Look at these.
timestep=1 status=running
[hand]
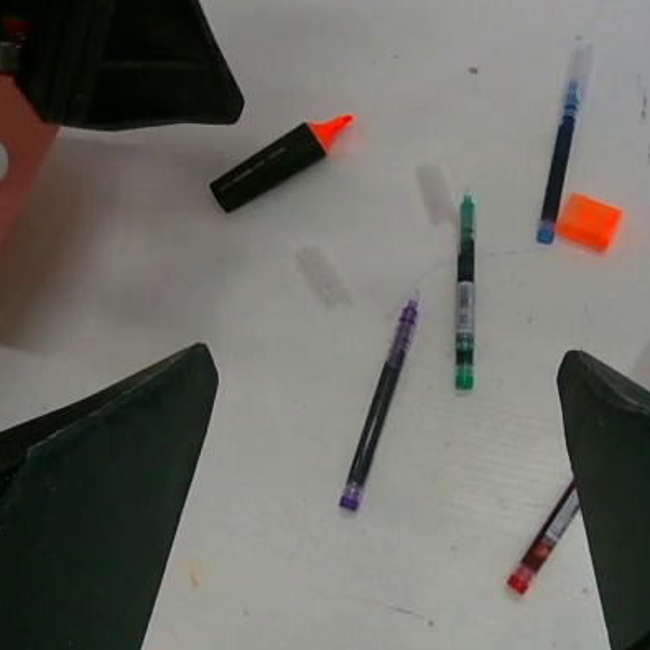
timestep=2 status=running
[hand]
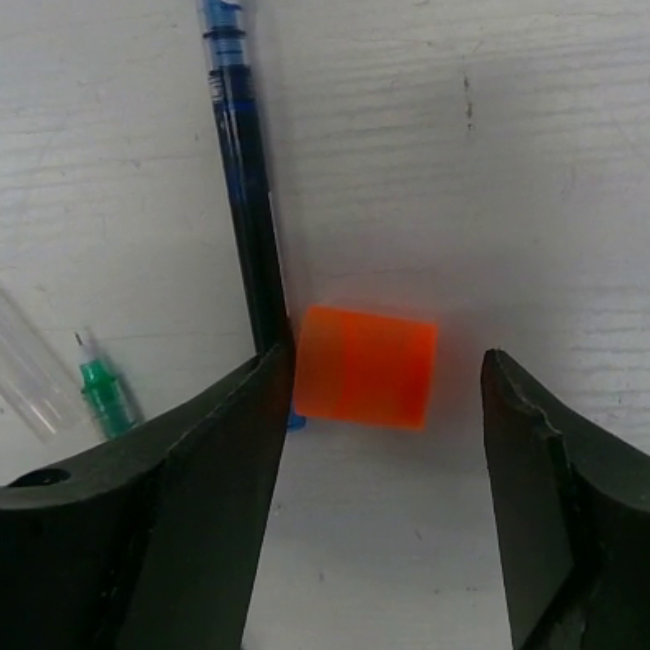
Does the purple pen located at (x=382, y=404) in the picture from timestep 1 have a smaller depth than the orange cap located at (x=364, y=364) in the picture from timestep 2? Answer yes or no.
No

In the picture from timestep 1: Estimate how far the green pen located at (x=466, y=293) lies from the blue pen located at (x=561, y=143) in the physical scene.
114 mm

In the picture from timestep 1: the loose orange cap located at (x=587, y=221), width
34 mm

